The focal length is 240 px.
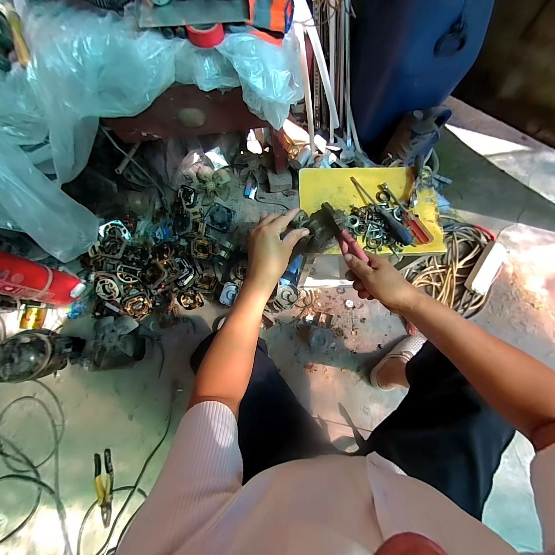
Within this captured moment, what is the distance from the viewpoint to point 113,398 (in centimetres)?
83.1

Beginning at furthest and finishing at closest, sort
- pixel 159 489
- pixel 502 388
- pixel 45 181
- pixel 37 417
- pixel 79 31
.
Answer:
pixel 37 417 > pixel 45 181 > pixel 79 31 > pixel 502 388 > pixel 159 489

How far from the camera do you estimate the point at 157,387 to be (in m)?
0.85

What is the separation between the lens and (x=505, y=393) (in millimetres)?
287

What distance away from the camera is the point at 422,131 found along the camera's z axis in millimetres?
867

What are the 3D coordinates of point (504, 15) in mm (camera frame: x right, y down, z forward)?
(803, -928, 838)

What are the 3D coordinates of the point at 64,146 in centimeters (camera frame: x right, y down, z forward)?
(-37.4, -23.1, 41.7)

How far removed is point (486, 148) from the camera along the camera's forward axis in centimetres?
119.6

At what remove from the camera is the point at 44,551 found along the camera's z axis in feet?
2.32

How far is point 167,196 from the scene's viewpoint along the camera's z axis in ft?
3.60

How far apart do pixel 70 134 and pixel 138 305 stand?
2.136 ft

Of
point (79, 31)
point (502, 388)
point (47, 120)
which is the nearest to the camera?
point (502, 388)

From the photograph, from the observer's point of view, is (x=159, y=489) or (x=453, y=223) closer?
(x=159, y=489)

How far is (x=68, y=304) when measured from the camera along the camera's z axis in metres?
0.92

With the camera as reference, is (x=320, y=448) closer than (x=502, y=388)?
No

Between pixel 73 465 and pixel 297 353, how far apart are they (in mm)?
802

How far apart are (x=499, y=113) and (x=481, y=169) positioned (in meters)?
0.22

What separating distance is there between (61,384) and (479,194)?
194.0 centimetres

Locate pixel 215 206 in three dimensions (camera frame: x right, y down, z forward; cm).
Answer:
(-27.2, -31.5, 104.5)

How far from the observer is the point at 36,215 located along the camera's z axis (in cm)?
46.6

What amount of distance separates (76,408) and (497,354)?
1159mm

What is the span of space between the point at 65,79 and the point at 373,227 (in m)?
0.59
